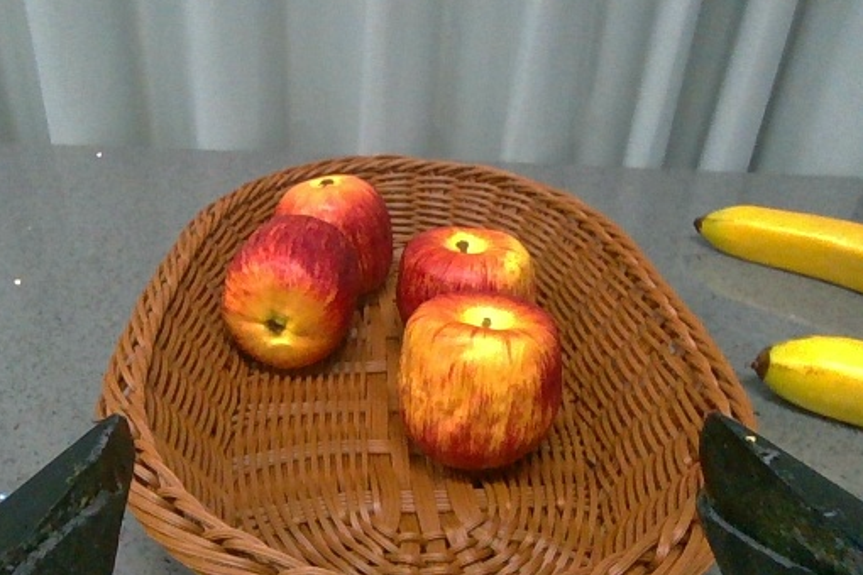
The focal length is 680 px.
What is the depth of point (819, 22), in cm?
60.2
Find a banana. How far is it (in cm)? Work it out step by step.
Position in the image: (843, 252)
Opposite edges: (787, 270), (804, 213)
Size in the image = sqrt((804 - 787)^2 + (270 - 213)^2) = 59 px
Physical size ≈ 4.1 cm
Depth = focal length * physical size / size in the image = 680 * 4.1 / 59 = 47.3 cm
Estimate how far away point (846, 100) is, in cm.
62.0
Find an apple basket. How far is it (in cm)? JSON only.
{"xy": [283, 484], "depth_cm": 27.7}
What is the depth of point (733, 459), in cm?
8.9
